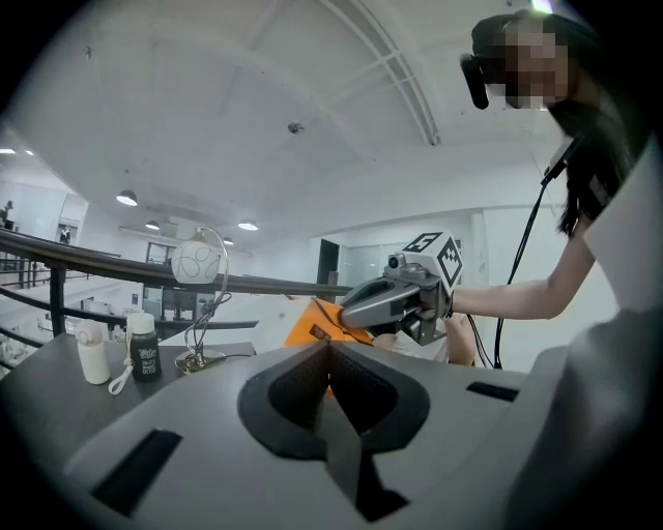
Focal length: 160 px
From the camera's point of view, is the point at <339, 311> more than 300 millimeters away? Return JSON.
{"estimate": false}
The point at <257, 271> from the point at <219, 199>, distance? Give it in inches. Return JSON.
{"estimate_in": 114.6}
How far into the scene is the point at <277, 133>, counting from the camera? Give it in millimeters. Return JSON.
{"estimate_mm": 2289}
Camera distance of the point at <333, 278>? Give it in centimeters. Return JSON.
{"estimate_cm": 327.2}
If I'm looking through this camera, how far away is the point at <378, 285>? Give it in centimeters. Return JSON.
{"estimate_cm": 23.0}
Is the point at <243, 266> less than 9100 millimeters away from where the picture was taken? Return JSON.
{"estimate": true}
